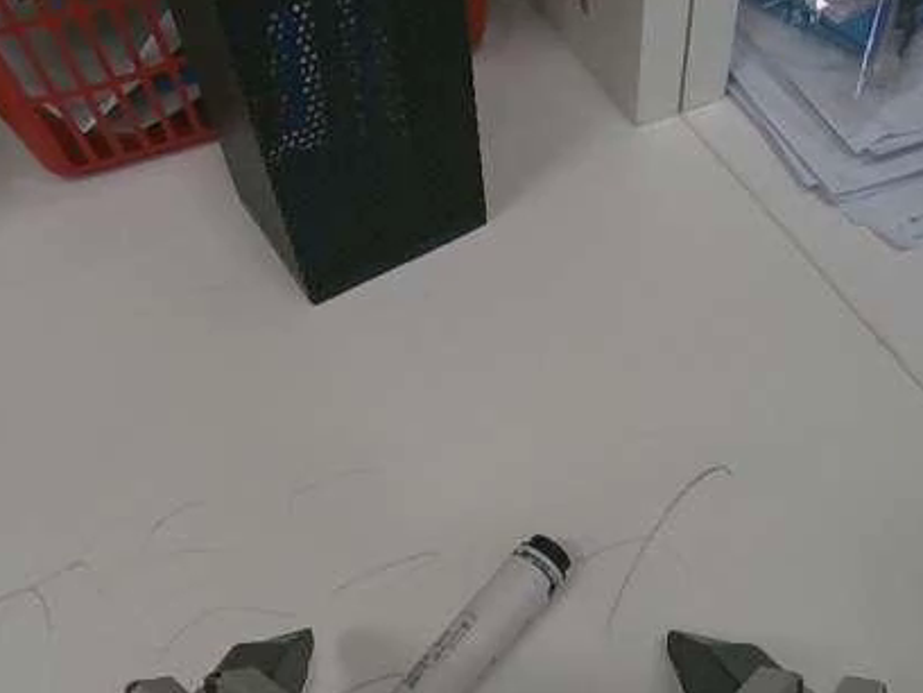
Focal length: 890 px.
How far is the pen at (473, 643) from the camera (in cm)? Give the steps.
True size ~ 1.5 cm
Opposite edges: (450, 624), (497, 663)
Apparent size = sqrt((497 - 450)**2 + (663 - 624)**2) = 61 px
Depth = focal length * true size / apparent size = 890 * 1.5 / 61 = 21.9 cm
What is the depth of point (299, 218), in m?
0.275
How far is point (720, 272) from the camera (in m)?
0.290
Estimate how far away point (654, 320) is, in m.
0.282
